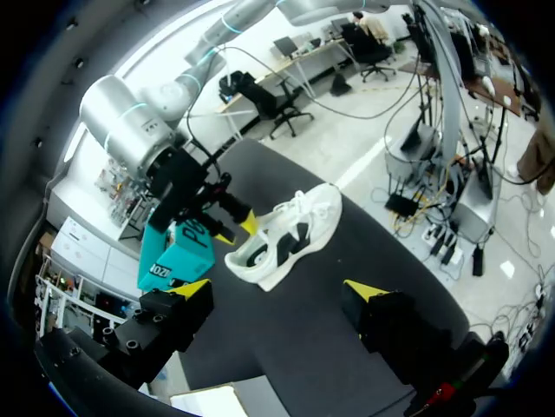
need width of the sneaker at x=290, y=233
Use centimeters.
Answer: 12 cm
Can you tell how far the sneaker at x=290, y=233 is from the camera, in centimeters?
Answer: 36 cm
